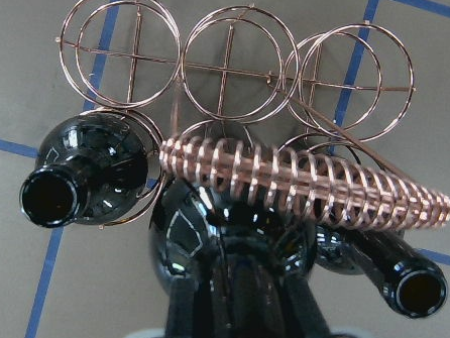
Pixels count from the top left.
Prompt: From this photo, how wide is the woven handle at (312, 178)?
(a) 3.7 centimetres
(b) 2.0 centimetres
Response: b

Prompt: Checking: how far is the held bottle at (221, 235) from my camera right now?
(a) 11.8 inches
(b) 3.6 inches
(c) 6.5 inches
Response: c

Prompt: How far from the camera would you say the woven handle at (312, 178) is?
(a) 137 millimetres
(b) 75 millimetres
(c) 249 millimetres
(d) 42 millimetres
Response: a

